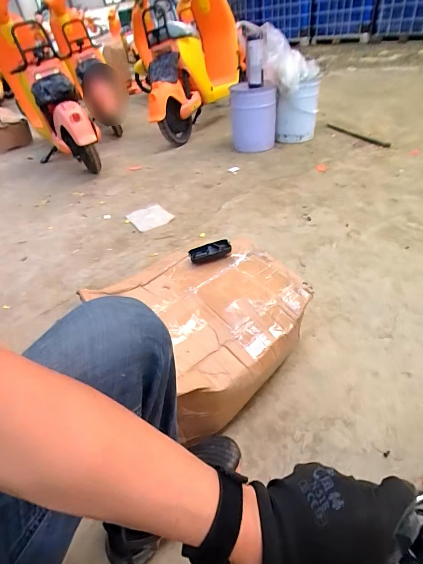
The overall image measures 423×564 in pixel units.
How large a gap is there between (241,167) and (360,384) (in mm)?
1428

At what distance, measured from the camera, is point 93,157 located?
195.1 cm

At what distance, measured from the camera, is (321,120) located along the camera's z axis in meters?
2.333

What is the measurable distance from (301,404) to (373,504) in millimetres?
537

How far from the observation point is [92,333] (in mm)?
286

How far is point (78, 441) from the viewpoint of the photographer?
7.73 inches

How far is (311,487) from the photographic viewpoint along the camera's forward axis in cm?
25.6

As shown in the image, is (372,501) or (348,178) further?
(348,178)

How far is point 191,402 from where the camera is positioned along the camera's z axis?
59.5cm

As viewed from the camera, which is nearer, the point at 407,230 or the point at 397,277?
the point at 397,277

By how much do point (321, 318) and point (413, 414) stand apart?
309mm

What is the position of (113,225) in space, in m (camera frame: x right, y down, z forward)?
(-0.461, -0.264, 1.512)

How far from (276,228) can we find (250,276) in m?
0.631

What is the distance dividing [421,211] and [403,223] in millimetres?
148

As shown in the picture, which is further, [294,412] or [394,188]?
[394,188]

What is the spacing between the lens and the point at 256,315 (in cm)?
69.7

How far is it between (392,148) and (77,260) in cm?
183.5

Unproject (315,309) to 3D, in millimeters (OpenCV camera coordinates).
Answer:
(302, 81, 935)

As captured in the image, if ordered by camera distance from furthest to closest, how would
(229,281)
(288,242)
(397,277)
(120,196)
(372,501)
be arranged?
(120,196) > (288,242) > (397,277) > (229,281) > (372,501)

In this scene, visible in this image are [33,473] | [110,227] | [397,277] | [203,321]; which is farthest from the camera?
[110,227]

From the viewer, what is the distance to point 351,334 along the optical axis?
0.871m

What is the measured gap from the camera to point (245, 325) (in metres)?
0.683

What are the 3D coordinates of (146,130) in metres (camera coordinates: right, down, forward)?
(-0.516, -1.192, 2.534)
